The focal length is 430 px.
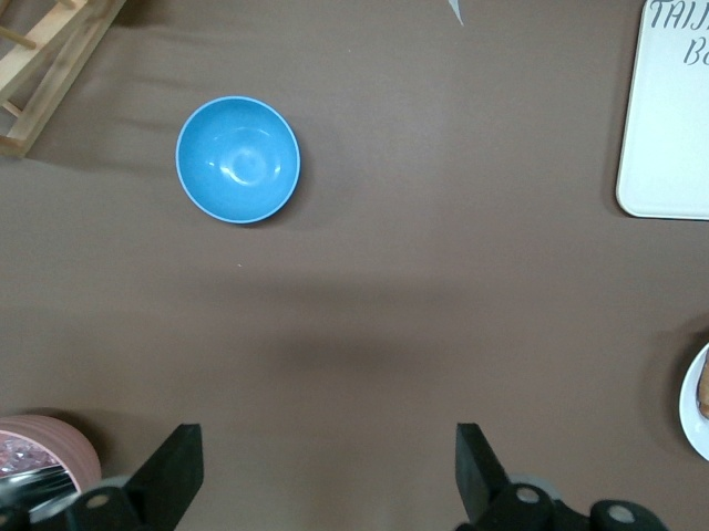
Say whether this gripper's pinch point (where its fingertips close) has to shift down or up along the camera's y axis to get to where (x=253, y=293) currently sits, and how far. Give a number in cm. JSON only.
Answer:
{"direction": "up", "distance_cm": 3.3}

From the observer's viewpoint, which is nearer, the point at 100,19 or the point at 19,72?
the point at 19,72

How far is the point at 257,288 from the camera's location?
54.1 cm

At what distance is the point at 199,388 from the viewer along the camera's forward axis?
56.5cm

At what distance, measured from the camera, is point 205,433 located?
0.576 m

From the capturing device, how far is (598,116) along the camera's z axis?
0.508 m

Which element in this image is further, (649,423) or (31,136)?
(649,423)

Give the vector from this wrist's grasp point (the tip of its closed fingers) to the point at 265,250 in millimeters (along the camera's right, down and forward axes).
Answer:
(-105, -87, 369)

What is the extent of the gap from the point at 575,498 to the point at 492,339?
0.269 m

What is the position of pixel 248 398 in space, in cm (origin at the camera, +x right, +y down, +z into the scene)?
(-14.5, 17.1, 56.8)

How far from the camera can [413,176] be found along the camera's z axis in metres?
0.519

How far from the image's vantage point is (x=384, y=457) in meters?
0.584

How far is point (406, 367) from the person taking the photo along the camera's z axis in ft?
1.841

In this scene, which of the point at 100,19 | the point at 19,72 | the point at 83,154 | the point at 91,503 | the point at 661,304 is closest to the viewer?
the point at 91,503

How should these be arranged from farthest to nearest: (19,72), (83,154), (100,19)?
(83,154)
(100,19)
(19,72)

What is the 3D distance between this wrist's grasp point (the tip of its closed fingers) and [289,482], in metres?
0.492

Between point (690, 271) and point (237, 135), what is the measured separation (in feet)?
1.926

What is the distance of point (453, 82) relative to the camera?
0.500 metres

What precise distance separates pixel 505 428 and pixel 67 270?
0.607m

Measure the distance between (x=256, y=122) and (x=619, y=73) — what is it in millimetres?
428

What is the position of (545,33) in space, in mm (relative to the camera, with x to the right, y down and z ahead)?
(217, -274, 492)

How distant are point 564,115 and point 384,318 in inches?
12.87

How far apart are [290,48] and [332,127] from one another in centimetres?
10.1

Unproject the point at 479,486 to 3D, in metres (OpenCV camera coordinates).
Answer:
(0.034, 0.061, 0.119)

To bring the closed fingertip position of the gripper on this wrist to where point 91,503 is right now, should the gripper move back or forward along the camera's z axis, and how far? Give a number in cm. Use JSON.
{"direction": "back", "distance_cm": 6.3}

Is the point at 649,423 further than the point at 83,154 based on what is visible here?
Yes

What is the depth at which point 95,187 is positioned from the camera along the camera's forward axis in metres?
0.518
